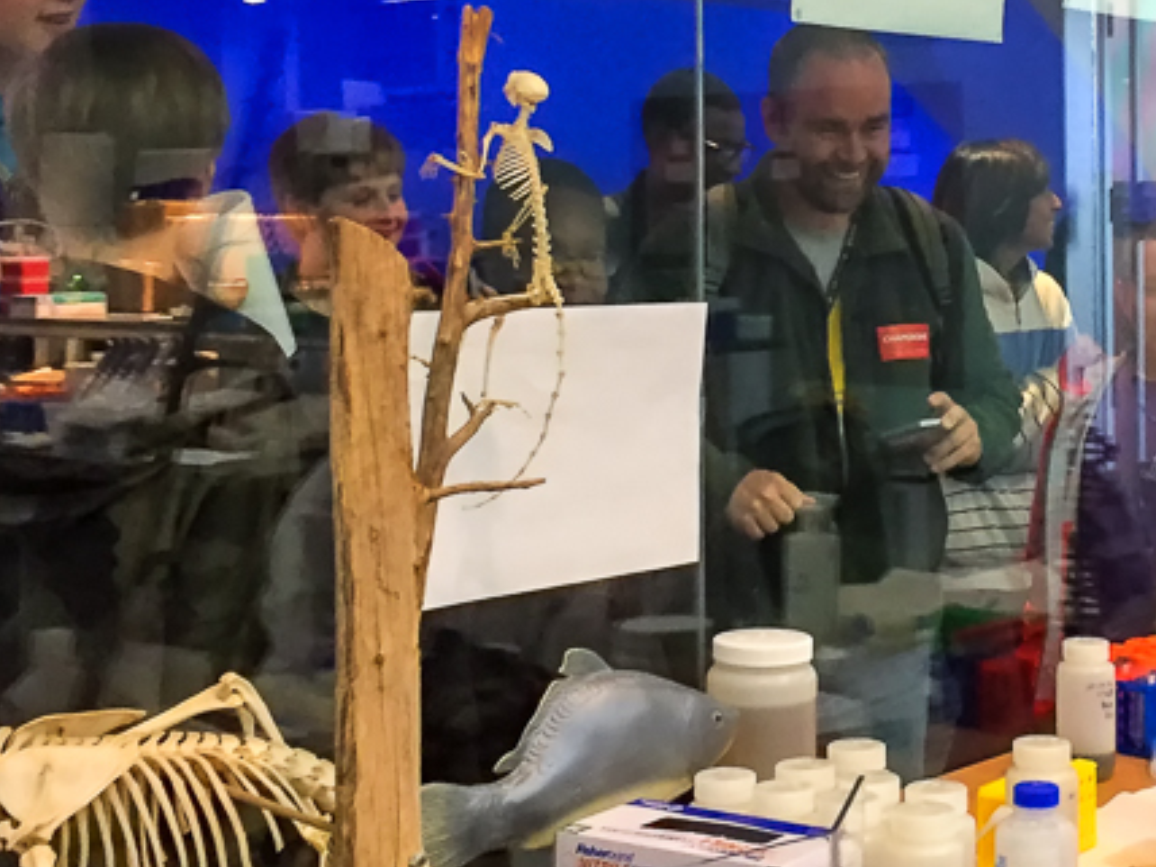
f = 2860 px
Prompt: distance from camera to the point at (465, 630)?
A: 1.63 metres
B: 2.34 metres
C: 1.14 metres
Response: B: 2.34 metres

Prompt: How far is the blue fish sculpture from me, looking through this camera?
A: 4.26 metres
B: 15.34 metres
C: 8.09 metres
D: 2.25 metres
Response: D: 2.25 metres

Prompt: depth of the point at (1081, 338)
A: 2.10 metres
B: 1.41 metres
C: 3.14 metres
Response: C: 3.14 metres

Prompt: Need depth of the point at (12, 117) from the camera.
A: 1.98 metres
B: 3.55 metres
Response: A: 1.98 metres

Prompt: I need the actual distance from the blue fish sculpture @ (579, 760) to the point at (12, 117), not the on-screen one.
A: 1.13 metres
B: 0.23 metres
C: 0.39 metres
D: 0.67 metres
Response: D: 0.67 metres

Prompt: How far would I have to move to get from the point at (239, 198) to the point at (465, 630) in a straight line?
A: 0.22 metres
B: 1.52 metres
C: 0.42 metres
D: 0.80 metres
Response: C: 0.42 metres

